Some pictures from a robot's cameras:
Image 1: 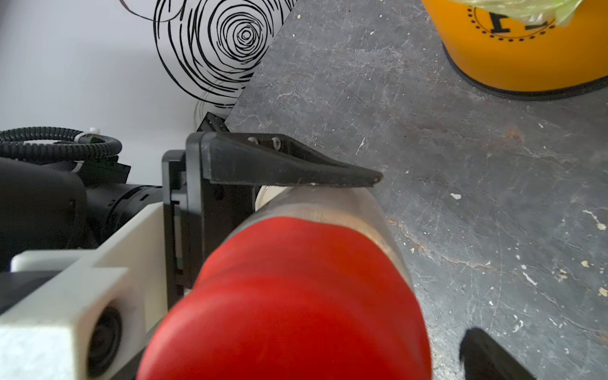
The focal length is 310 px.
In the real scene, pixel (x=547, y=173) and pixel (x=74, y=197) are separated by 376 mm, point to point.
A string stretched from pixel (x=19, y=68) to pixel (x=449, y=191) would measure 674 mm.
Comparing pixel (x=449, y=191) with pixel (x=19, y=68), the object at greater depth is pixel (x=19, y=68).
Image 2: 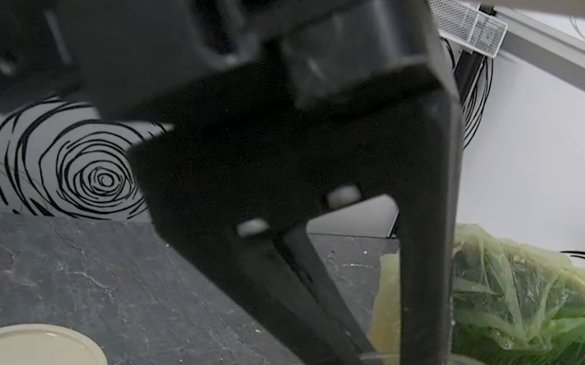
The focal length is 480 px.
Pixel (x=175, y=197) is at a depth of 109 mm.
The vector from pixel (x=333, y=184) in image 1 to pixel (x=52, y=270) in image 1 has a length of 102 mm.
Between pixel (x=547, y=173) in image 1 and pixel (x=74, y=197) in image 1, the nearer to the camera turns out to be pixel (x=74, y=197) in image 1.
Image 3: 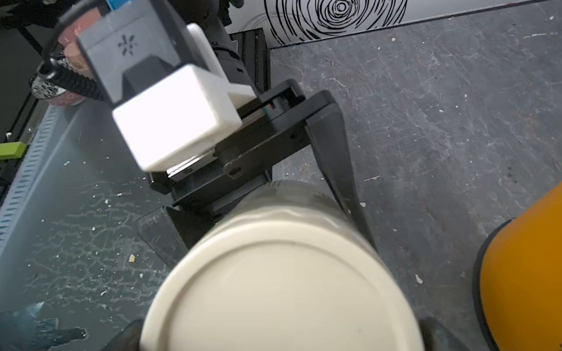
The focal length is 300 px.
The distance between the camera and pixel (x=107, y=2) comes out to 107 mm.
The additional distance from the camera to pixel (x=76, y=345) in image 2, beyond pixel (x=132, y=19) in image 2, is 259 mm.
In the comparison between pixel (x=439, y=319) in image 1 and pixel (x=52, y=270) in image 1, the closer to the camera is pixel (x=52, y=270) in image 1.
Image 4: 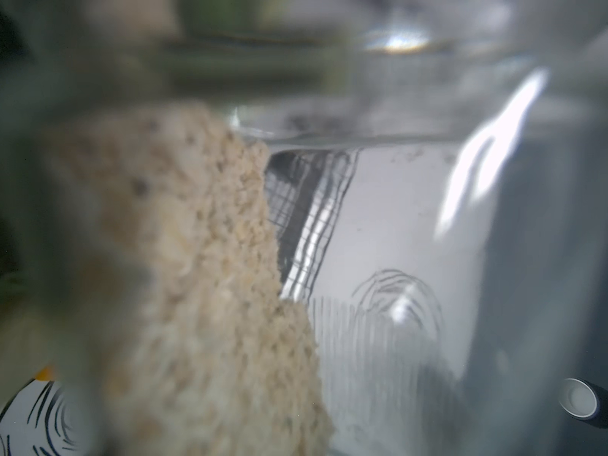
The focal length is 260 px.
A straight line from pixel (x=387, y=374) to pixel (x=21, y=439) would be 469 mm long.
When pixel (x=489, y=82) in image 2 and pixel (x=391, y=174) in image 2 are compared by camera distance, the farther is pixel (x=489, y=82) in image 2.
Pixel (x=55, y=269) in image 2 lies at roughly 602 mm from the camera.
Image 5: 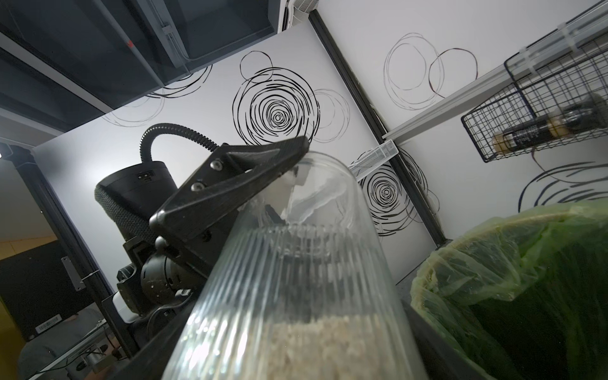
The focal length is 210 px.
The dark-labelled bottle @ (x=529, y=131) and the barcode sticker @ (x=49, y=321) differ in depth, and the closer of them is the dark-labelled bottle.
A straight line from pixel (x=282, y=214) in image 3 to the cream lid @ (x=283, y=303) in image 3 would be 22 mm long.
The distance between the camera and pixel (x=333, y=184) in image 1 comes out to 140 mm.
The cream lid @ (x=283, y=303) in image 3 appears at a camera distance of 82 mm.
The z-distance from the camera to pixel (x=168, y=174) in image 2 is 108 mm.
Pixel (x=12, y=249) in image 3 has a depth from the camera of 519 mm.
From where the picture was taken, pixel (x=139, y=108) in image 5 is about 686 mm away.
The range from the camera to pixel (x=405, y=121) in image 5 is 721 mm.
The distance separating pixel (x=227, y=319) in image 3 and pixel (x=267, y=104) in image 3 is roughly 113 mm.
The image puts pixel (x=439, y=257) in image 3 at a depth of 395 mm.
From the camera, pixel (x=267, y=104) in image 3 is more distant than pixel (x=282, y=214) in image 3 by 85 mm.
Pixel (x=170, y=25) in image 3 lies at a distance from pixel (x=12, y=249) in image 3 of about 621 mm.
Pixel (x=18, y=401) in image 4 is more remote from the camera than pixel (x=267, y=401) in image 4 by 252 mm.
